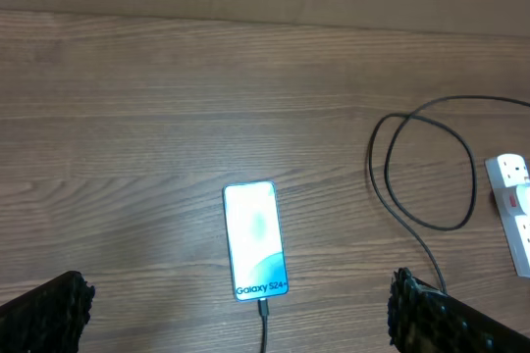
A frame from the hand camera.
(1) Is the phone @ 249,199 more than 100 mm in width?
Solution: no
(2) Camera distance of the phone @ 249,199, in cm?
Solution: ~45.5 cm
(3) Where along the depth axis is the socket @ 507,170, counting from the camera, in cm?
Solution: ~54.2 cm
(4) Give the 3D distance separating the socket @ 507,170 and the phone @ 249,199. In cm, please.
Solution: ~45.6 cm
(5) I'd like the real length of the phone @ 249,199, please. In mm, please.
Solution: ~157 mm
